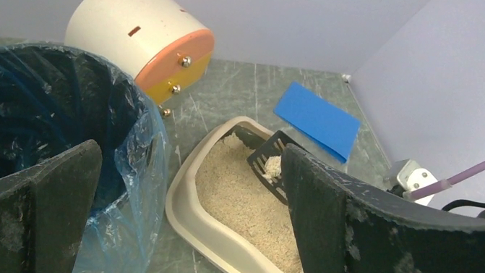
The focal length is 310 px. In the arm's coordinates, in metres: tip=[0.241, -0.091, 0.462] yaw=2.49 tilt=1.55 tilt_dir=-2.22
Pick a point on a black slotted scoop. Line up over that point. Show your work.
Black slotted scoop: at (272, 147)
Where the gripper would land: (129, 247)
Offset right in the image ≈ 0.228 m
Offset up in the image ≈ 0.207 m
Image right, in the arm's axes = (cos(yaw), sin(yaw)) = (cos(2.49), sin(2.49)) = (-0.795, 0.606)
Image up, in the arm's axes = (-sin(yaw), cos(yaw)) = (-0.606, -0.795)
Move = offset right × image right + offset up × image up = 0.228 × (-0.795, 0.606) + 0.207 × (-0.606, -0.795) = (-0.307, -0.026) m
Goal = tip + move = (0.241, -0.091) + (-0.307, -0.026) = (-0.066, -0.117) m
Length of the move = √((-0.307)² + (-0.026)²) = 0.308 m
Lined up before moving (within 0.02 m)? 0.308 ≥ 0.02, so no
